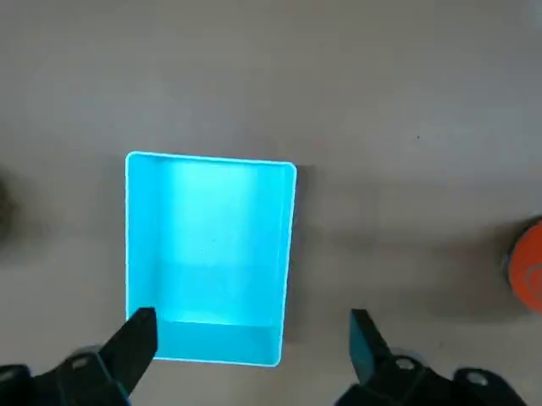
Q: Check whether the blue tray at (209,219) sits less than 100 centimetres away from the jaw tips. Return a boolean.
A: true
